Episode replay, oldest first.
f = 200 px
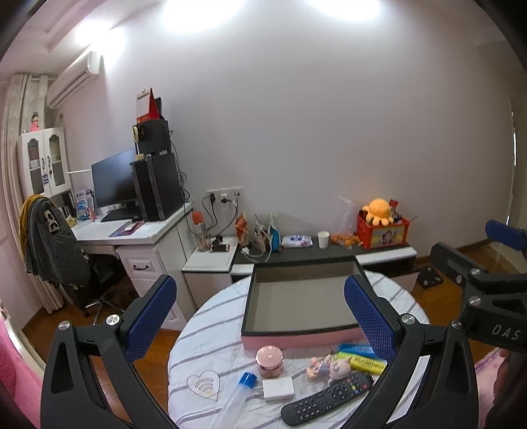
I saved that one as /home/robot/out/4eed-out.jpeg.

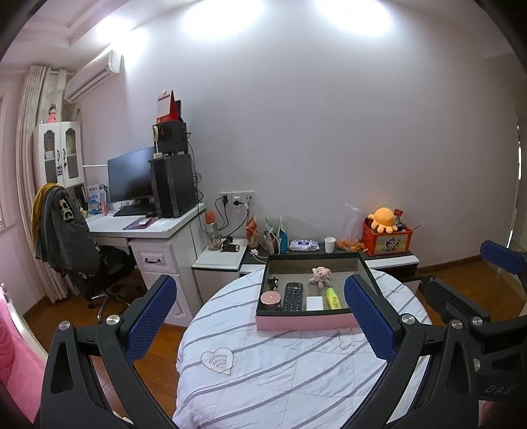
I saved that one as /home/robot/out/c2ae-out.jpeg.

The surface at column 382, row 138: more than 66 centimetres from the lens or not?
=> yes
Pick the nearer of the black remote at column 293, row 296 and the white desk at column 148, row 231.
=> the black remote
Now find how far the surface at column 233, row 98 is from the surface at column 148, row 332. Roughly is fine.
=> 141 centimetres
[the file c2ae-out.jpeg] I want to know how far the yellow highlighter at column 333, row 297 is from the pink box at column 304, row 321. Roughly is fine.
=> 11 centimetres
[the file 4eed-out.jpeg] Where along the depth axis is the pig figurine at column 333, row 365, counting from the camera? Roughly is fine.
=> 25 centimetres
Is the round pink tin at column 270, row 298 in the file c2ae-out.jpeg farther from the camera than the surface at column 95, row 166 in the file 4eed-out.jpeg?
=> no
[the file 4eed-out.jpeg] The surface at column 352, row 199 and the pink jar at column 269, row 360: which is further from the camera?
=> the surface at column 352, row 199
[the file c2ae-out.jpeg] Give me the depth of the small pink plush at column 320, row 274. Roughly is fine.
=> 49 centimetres
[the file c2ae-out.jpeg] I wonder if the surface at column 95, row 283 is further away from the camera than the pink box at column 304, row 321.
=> yes
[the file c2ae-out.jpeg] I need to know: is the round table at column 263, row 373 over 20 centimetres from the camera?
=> yes
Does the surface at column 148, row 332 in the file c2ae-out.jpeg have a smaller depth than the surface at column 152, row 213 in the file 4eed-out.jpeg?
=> yes
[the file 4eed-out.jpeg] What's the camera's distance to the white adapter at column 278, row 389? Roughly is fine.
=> 24 centimetres
